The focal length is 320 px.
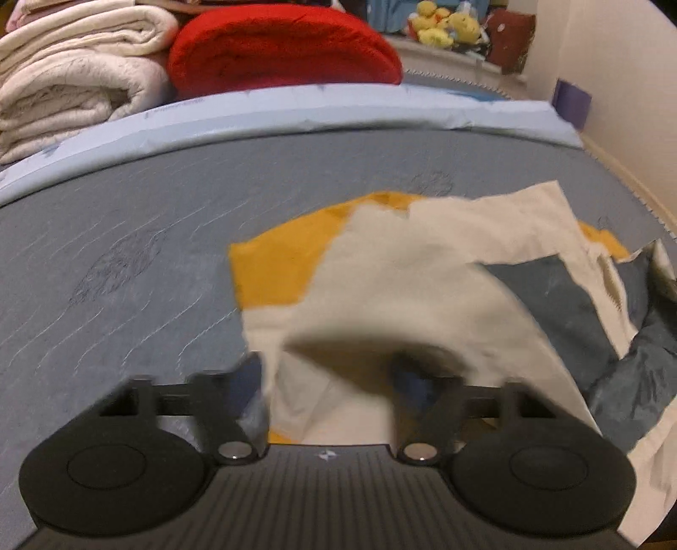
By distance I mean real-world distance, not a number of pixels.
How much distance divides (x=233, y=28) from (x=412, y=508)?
2.589ft

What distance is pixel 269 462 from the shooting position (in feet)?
0.187

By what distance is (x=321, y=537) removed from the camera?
0.039 metres

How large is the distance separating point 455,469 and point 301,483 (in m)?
0.031

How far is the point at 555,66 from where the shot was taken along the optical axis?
40.92 inches

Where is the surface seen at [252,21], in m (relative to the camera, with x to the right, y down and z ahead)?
(-0.179, -0.576, 0.492)

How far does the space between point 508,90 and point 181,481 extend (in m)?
1.739

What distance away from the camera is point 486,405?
8.1cm

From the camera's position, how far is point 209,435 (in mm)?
65

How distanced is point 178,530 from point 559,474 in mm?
72

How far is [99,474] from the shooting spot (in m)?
0.041

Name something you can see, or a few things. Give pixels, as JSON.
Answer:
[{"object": "beige-and-mustard garment", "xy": [405, 296]}, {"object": "dark grey cloth", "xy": [562, 305]}, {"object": "grey quilted mat", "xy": [126, 262]}, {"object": "red cushion", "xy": [283, 46]}]

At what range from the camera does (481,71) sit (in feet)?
3.570

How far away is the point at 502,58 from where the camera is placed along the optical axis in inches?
43.90

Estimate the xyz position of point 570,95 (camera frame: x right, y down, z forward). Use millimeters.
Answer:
(1214, -969, 1052)
